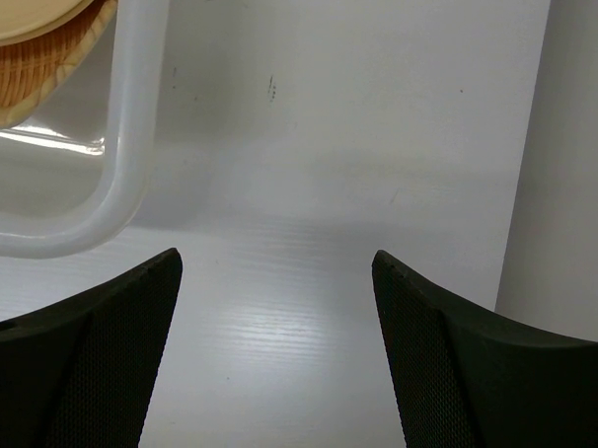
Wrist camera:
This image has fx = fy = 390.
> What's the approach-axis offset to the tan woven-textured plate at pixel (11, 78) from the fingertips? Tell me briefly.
4.3 inches in the pointing direction.
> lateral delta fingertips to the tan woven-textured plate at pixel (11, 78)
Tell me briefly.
About 5.9 inches left.
